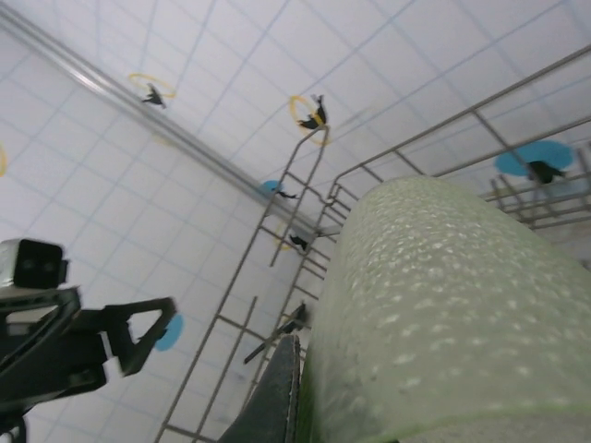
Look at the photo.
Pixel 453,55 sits 0.375 m from the camera.
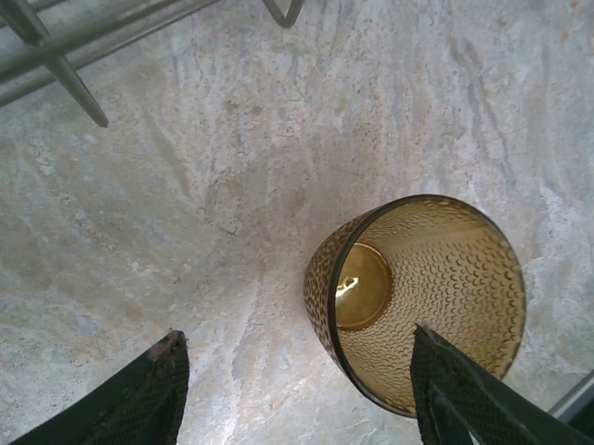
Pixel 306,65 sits 0.198 m from the camera.
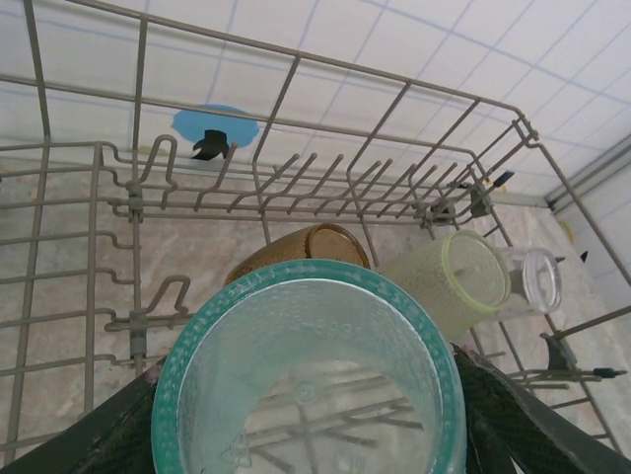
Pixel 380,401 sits 0.104 m from the camera.
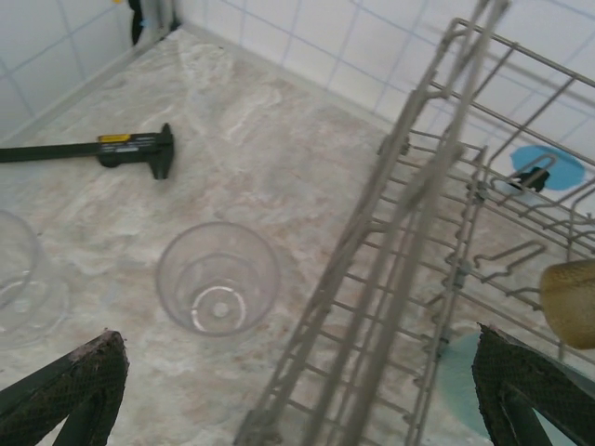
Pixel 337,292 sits 0.355 m from the camera.
